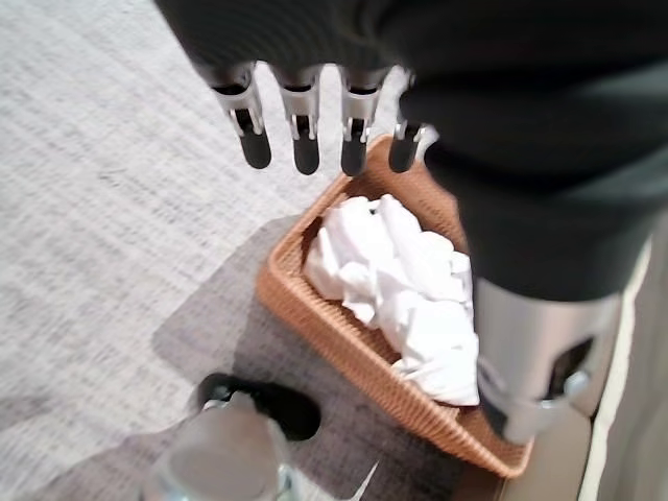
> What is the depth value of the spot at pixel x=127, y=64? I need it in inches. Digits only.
25.7
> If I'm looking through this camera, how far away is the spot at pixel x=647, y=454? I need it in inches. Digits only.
14.6
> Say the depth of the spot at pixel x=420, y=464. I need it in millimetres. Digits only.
571
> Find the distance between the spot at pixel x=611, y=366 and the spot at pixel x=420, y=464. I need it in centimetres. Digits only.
33.6
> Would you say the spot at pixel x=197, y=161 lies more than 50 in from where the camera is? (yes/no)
no
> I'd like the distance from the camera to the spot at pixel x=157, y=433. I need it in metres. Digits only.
0.482
